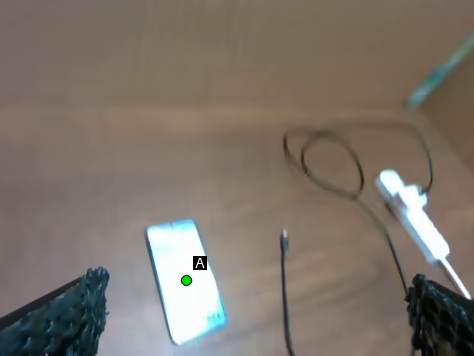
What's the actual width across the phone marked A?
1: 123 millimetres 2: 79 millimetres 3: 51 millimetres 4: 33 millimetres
2
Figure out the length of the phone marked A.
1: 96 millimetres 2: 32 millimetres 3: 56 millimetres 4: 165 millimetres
4
